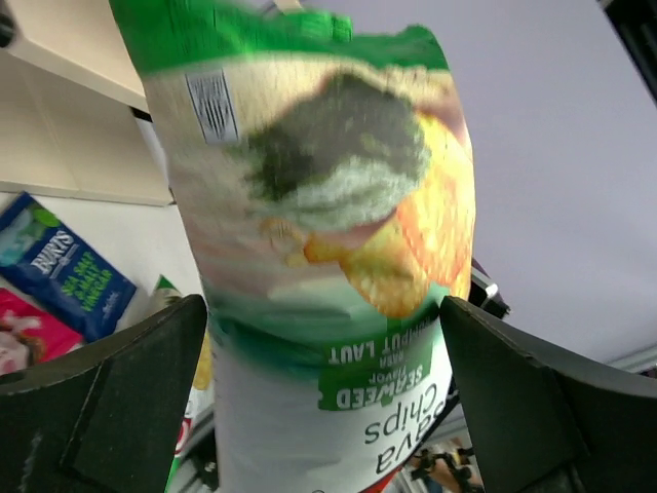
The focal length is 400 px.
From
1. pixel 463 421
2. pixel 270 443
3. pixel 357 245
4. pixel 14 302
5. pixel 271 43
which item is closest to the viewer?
pixel 271 43

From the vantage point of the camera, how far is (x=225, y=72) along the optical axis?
0.326 ft

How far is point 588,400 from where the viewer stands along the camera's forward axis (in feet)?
0.212

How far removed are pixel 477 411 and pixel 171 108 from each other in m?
0.116

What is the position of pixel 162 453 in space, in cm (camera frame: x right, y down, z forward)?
(-4.6, 5.5, 10.8)

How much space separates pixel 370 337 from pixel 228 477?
0.090m

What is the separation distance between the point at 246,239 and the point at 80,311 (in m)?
0.481

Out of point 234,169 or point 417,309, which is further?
point 417,309

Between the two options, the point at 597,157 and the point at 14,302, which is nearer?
the point at 14,302

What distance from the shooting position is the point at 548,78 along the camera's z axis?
0.777 meters

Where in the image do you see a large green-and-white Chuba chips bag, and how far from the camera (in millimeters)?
(319, 205), 117 millimeters

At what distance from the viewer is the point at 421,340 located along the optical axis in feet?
0.464

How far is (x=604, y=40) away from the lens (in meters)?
0.748

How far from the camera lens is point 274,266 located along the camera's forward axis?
120 mm

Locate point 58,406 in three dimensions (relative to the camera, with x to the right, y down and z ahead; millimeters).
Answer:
(-45, 26, 66)

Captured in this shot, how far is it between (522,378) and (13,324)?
493 millimetres

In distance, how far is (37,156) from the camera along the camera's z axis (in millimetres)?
548

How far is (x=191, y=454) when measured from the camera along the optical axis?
583mm
